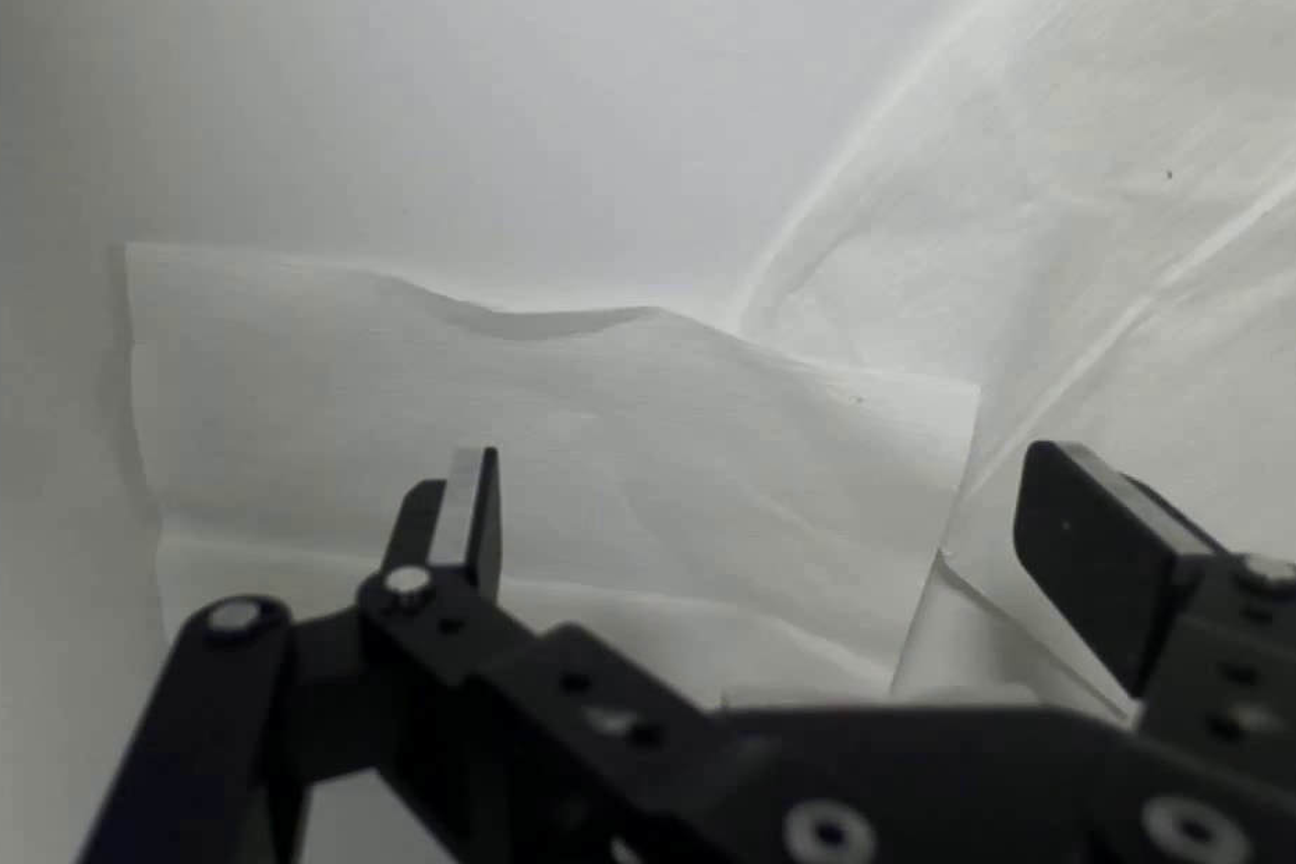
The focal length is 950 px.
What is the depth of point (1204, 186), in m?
0.19
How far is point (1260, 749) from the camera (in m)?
0.08
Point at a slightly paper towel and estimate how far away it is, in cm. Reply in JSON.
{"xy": [732, 475], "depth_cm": 23.1}
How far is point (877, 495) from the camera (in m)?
0.23
